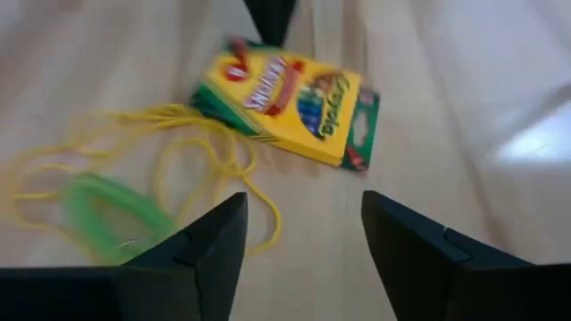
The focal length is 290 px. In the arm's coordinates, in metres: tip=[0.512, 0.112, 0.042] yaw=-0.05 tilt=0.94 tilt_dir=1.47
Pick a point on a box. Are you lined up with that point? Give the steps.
Box: pixel (290, 102)
Where the gripper would land if lowered straight down: (295, 250)
Offset right in the picture ≈ -0.004 m
Offset up in the picture ≈ 0.088 m
Picture right, in the arm's axes = (cos(yaw), sin(yaw)) = (cos(-0.05), sin(-0.05)) = (0.999, -0.050)
Picture up, in the arm's axes = (-sin(yaw), cos(yaw)) = (0.050, 0.999)
Move = offset right × picture right + offset up × picture up = -0.004 × (0.999, -0.050) + 0.088 × (0.050, 0.999) = (0.000, 0.088) m
Target = tip + move = (0.512, 0.112) + (0.000, 0.088) = (0.512, 0.200) m
Length of the move = √(0.000² + 0.088²) = 0.088 m
Lined up (within 0.02 m)? 0.088 ≥ 0.02, so no
